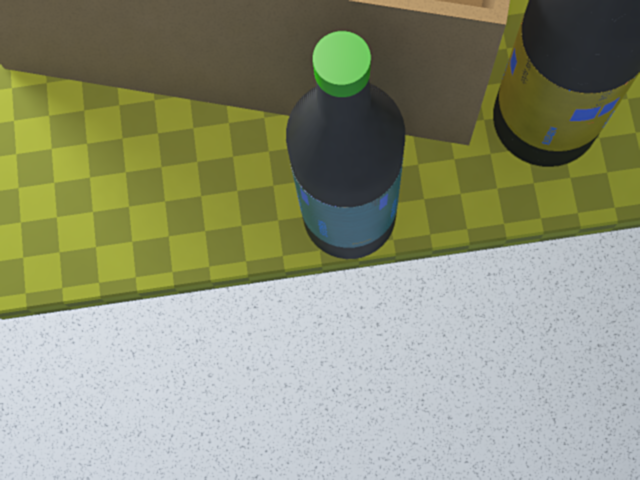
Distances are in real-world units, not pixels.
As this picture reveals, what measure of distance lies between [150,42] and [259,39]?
0.093 m

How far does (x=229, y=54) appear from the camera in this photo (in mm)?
736

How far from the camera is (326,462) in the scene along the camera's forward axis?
5.514 ft

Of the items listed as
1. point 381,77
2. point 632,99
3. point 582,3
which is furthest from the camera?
point 632,99

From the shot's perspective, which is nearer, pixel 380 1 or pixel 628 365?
pixel 380 1

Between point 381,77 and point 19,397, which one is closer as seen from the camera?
point 381,77

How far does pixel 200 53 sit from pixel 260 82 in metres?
0.056

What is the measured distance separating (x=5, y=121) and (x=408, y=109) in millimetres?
342

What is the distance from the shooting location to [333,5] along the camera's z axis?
2.068ft

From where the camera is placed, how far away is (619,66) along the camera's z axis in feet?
2.055

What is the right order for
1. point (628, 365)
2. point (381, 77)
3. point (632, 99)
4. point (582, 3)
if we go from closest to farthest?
point (582, 3) < point (381, 77) < point (632, 99) < point (628, 365)

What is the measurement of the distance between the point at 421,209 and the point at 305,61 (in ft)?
0.544

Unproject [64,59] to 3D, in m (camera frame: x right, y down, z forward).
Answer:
(-0.206, -0.146, 0.810)

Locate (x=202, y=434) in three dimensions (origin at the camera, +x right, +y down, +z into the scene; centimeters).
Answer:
(-19.9, 33.0, 170.1)

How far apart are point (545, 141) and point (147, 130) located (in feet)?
1.068

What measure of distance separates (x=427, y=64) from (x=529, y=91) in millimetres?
77

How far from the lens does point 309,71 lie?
2.423 ft

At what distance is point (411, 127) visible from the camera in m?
0.809

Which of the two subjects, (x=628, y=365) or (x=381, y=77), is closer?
(x=381, y=77)

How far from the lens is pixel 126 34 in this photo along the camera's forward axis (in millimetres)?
737

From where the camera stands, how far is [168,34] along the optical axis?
72.2 cm

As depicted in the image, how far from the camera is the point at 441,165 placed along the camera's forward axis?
821 millimetres

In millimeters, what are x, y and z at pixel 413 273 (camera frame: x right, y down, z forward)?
(163, 59, 1753)
